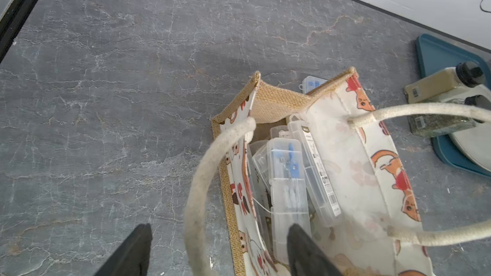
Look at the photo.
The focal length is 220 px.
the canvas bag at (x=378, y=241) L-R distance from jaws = 171 mm to the right
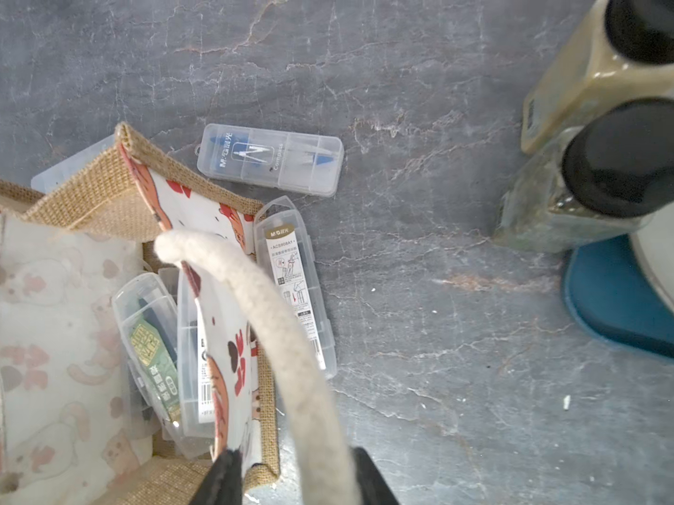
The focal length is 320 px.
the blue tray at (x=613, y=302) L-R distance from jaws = 205 mm to the right
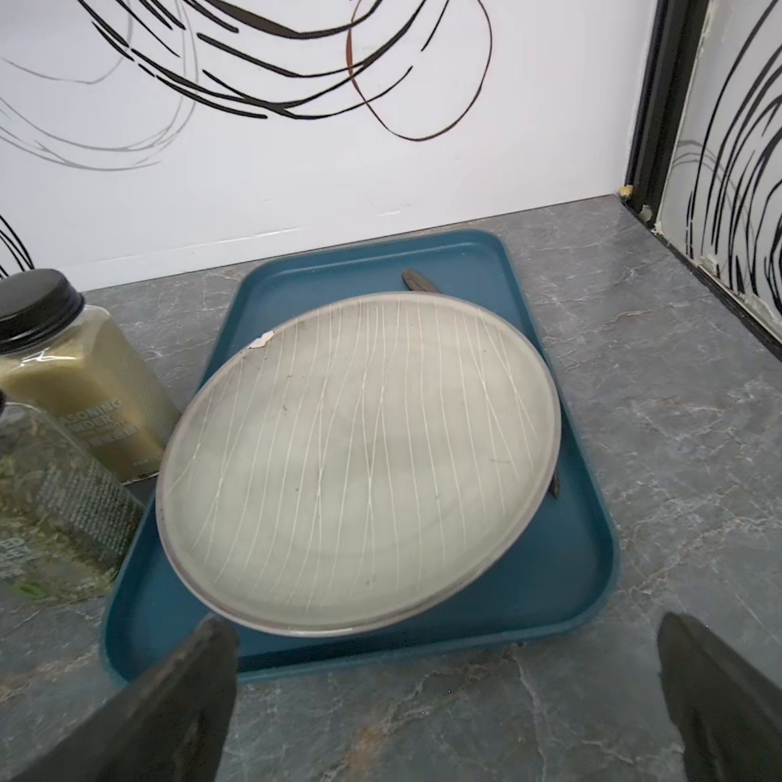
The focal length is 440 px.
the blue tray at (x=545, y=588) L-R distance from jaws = 40 mm to the right
